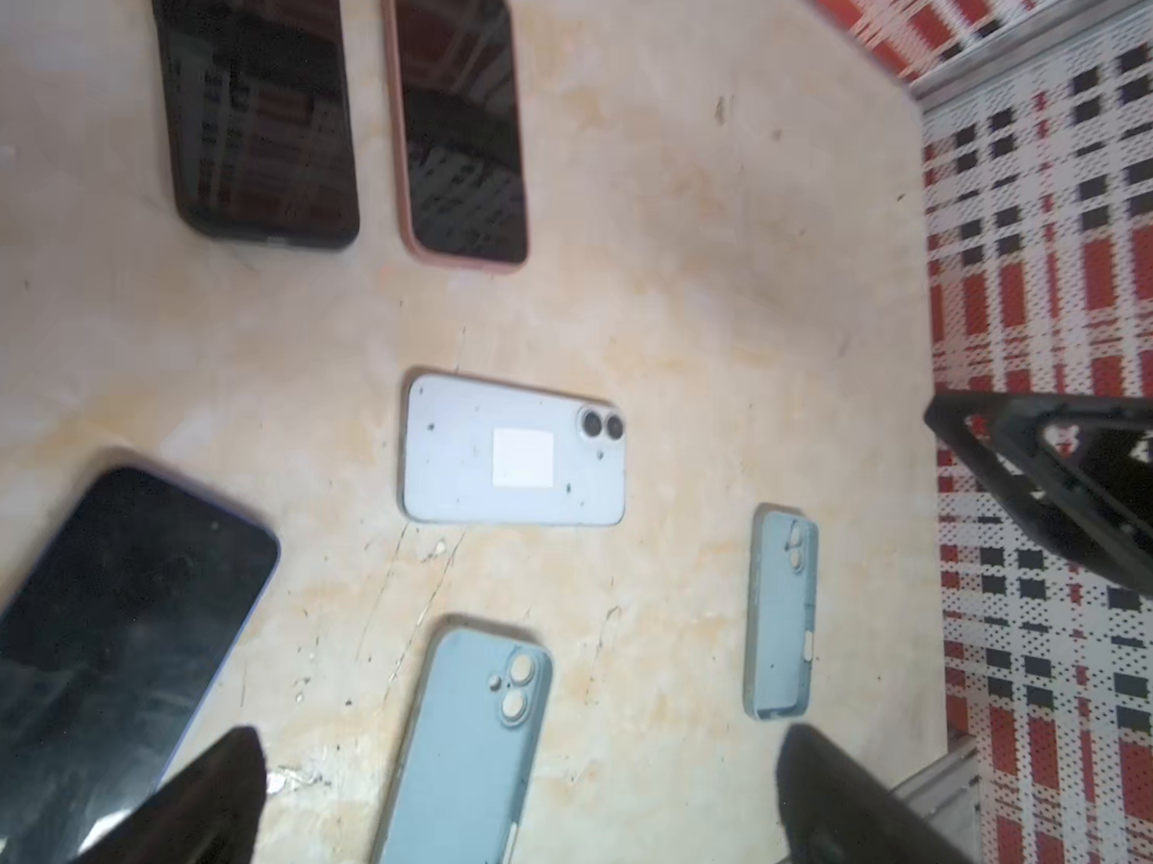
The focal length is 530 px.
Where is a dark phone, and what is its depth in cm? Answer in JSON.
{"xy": [251, 51], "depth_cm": 22.5}
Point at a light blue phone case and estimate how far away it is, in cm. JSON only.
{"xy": [444, 848], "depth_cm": 26.4}
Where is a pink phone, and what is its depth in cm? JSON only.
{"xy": [449, 45], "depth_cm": 27.8}
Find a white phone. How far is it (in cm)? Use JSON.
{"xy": [512, 455], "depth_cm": 29.2}
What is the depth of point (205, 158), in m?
0.215
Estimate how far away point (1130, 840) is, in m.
0.515
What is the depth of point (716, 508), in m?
0.392
